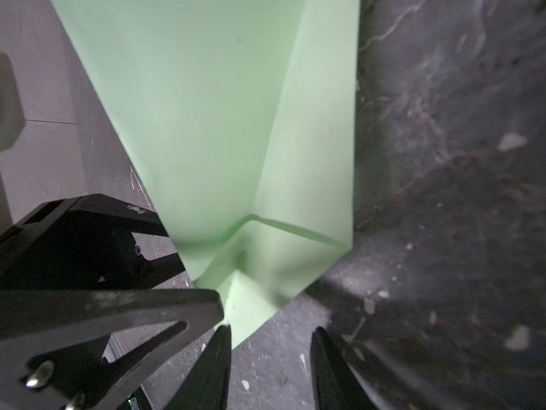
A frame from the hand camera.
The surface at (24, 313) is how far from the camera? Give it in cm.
7.5 cm
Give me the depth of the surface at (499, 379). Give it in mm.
61 mm
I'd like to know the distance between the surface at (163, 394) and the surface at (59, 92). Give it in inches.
24.5 in
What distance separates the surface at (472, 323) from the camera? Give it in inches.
2.5 in
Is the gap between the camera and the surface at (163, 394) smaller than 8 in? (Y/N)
N
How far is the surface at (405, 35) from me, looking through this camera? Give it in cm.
6.4 cm
